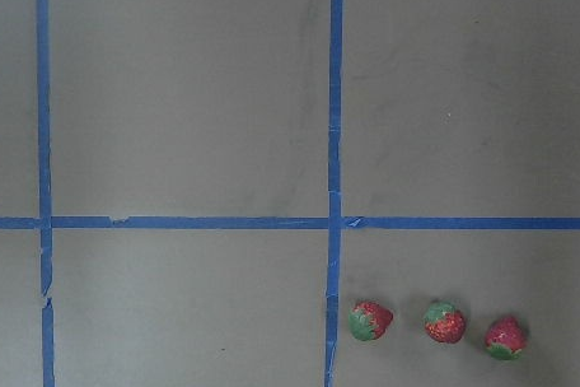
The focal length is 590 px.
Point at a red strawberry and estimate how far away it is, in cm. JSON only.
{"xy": [445, 323], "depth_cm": 47.0}
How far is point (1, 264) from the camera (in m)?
0.502
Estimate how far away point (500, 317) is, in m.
0.498
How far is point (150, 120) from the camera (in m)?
0.488
